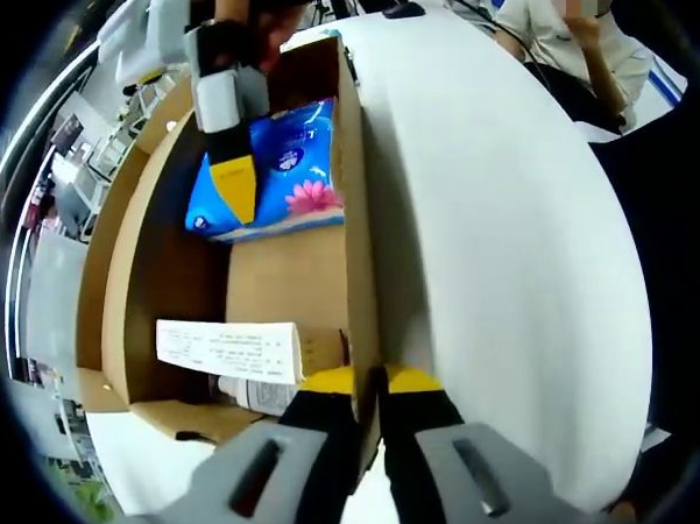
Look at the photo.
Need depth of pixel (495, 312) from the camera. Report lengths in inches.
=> It's about 5.5 in away.
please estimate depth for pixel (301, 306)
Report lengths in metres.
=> Maybe 0.171 m.
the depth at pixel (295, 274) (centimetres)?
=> Estimated at 18.0 cm.
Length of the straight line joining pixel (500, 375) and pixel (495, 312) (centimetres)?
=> About 4.3 cm apart.
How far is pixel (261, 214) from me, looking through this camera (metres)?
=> Depth: 0.150 m.
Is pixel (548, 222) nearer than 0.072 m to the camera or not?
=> no
